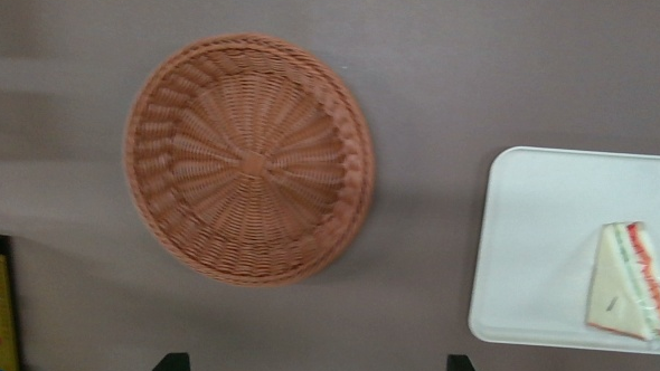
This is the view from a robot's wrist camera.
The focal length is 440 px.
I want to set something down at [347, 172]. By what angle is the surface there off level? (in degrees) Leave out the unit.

51

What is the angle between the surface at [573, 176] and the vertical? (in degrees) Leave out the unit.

90

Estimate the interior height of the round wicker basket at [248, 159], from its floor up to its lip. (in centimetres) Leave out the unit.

4.7

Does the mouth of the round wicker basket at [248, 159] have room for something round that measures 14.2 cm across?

Yes.

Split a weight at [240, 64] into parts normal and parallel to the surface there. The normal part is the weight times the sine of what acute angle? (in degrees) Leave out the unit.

35

